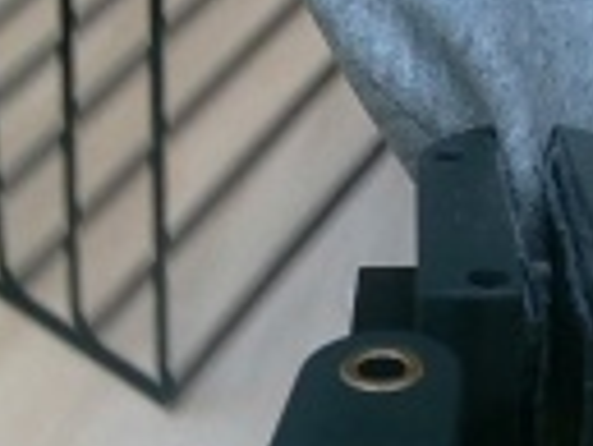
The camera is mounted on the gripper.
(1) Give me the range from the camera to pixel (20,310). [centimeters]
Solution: Maybe 29.9 centimeters.
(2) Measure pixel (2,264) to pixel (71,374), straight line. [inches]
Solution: Around 1.8 inches.
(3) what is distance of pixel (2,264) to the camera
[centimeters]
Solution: Maybe 30.6 centimeters.
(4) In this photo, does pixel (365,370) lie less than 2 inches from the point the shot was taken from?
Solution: No
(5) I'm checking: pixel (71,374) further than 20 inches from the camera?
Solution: No
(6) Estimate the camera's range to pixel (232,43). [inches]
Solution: Approximately 13.6 inches.
